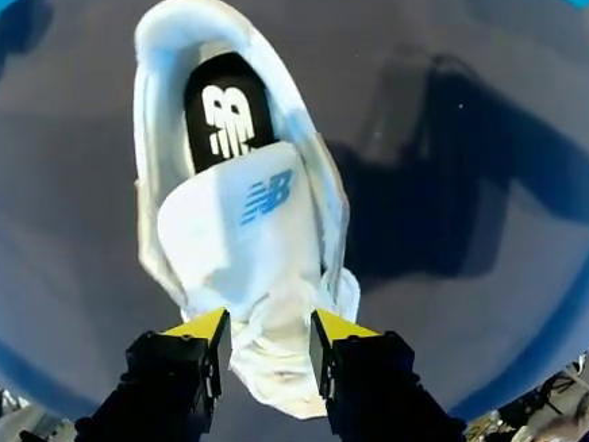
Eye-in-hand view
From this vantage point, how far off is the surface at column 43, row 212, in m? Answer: approx. 0.205 m
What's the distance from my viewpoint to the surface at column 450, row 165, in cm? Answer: approx. 21.9 cm
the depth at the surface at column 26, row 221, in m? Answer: approx. 0.205 m
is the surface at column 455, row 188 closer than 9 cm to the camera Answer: no
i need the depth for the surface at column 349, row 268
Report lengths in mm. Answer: approx. 226 mm
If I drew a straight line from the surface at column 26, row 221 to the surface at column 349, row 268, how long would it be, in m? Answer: approx. 0.334 m
